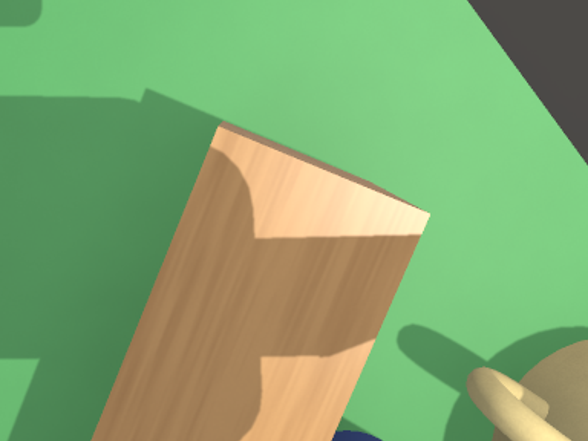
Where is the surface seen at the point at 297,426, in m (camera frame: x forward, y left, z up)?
(0.165, -0.001, -0.049)

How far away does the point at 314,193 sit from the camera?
15.6 cm

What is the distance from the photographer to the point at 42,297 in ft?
0.749

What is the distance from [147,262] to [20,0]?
92mm

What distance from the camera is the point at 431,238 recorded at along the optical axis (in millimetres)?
237

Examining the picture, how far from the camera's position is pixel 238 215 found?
15.6cm

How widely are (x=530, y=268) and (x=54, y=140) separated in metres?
0.168

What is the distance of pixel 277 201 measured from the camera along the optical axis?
0.512 ft

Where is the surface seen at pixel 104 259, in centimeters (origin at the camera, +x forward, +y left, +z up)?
(22.8, 6.3, -1.3)

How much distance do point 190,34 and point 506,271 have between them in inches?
5.33

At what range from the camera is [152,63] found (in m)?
0.219

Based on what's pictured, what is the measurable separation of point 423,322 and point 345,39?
0.333 feet

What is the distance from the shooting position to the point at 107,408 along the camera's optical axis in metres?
0.160

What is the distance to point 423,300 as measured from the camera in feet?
0.787
